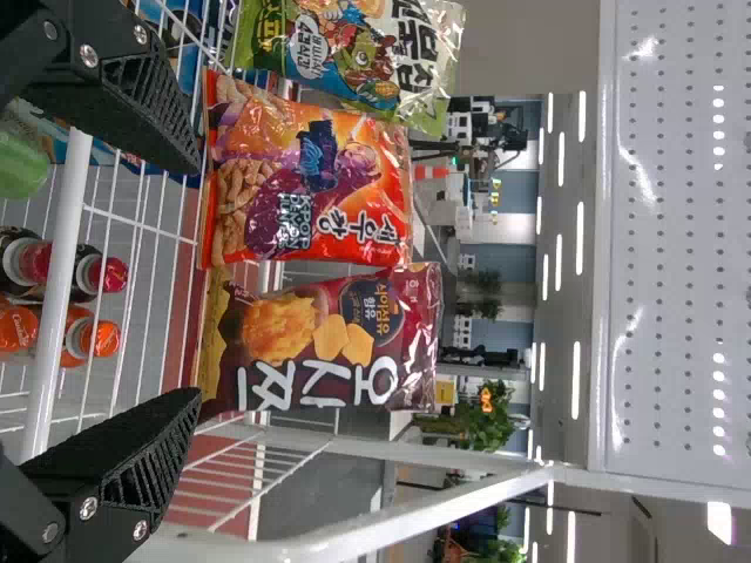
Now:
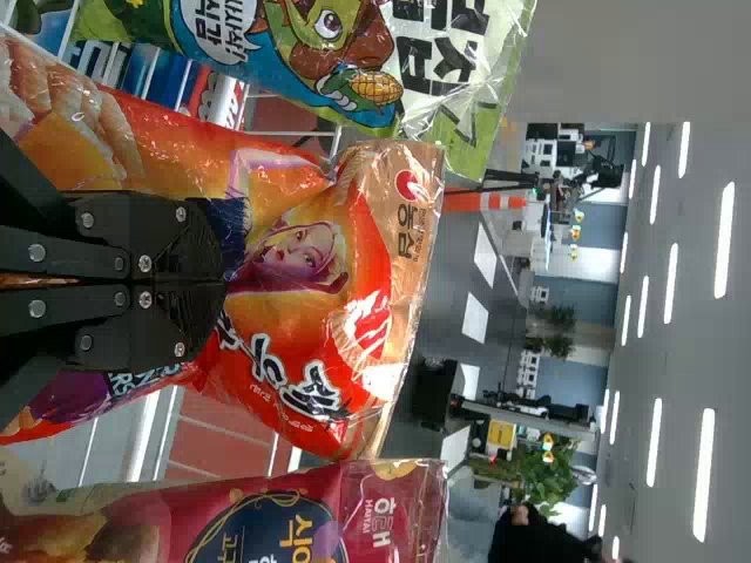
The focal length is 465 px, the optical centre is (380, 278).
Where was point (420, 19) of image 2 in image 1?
[406, 54]
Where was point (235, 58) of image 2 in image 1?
[315, 75]
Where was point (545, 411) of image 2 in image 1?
[480, 359]
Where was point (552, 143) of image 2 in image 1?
[466, 116]
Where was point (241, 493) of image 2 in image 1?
[350, 278]
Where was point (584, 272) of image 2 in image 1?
[506, 237]
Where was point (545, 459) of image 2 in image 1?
[484, 409]
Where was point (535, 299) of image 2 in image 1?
[463, 266]
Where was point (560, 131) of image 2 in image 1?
[473, 104]
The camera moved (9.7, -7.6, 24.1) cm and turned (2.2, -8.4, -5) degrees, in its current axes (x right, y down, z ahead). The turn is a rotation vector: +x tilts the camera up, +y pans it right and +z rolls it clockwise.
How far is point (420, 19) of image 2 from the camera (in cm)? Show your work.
Same point in image 1: (406, 54)
Lens distortion: small
With the camera's turn undone = (406, 54) rotated by (-2.2, 8.4, 5) degrees = (493, 77)
Shift in x = 493 - 420 = 73 px
Pixels from centre = 493 - 380 = 113 px
Depth = (focal length * move right - pixels from centre * move ahead) / shift = (465 * 9.7 - 113 * 24.1) / 73 = (4510.5 - 2723.3) / 73 = 1787.2 / 73 = 24.5 cm
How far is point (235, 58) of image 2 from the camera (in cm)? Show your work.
Same point in image 1: (315, 75)
Lens distortion: small
With the camera's turn undone = (315, 75) rotated by (-2.2, 8.4, 5) degrees = (401, 95)
Shift in x = 401 - 235 = 166 px
Pixels from centre = 401 - 380 = 21 px
Depth = (focal length * move right - pixels from centre * move ahead) / shift = (465 * 9.7 - 21 * 24.1) / 166 = (4510.5 - 506.1) / 166 = 4004.4 / 166 = 24.1 cm
